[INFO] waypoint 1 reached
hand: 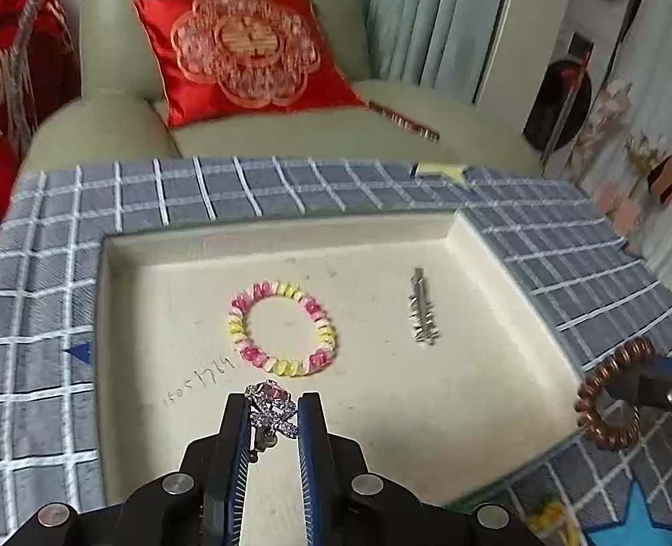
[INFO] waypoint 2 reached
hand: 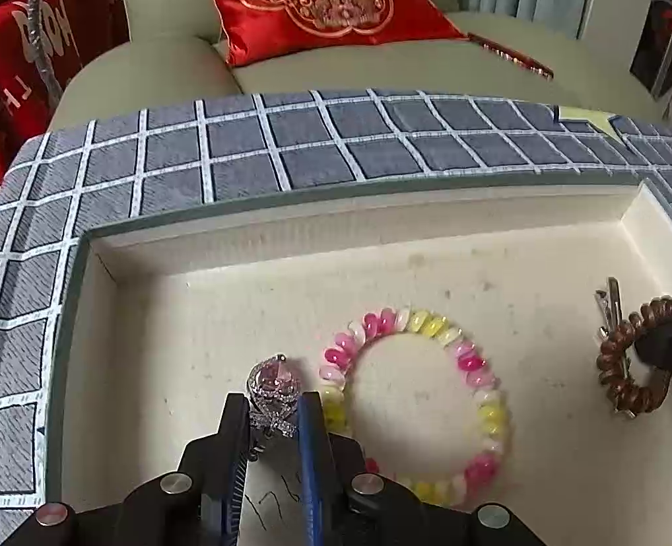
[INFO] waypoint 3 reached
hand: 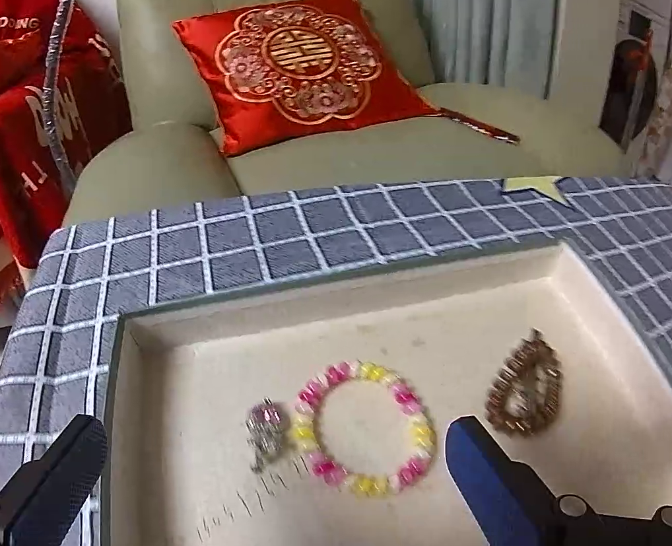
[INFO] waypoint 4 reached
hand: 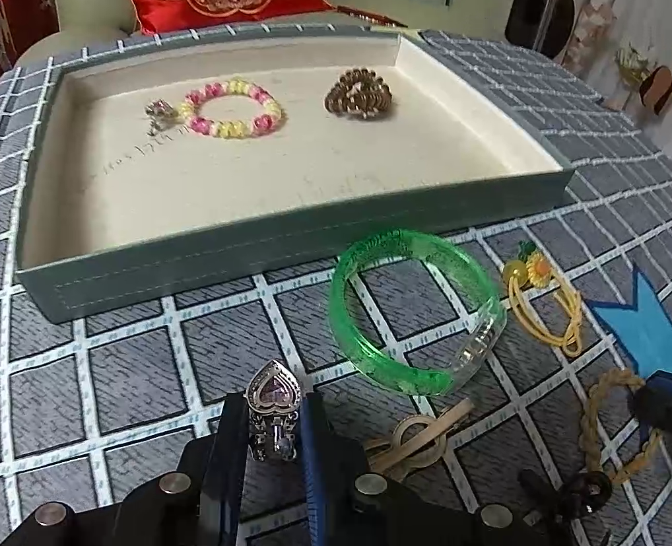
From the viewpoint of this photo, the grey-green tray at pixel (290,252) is 166 millimetres away.
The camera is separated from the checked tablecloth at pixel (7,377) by 120 millimetres.
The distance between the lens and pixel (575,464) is 136 millimetres.
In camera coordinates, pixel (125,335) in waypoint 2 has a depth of 140 millimetres.
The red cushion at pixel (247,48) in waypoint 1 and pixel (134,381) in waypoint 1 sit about 730 millimetres from each other.
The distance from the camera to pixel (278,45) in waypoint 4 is 291 millimetres.
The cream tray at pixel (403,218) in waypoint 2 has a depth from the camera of 168 millimetres.
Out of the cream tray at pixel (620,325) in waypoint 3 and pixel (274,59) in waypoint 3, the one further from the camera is pixel (274,59) in waypoint 3.
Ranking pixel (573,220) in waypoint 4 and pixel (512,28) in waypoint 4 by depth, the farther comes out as pixel (512,28) in waypoint 4.
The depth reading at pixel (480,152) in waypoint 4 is 266 millimetres.
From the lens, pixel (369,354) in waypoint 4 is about 141 millimetres away.
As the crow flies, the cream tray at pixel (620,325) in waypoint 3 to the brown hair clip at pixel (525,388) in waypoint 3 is 89 millimetres.
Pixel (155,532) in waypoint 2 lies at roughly 57 millimetres from the camera.
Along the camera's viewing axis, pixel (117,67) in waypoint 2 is 423 millimetres out.
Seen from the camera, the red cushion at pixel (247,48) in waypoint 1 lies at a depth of 716 millimetres.
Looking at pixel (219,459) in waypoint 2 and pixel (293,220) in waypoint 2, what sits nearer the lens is pixel (219,459) in waypoint 2.
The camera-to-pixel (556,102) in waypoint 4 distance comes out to 395 millimetres.
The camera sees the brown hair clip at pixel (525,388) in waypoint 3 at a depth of 190 millimetres.
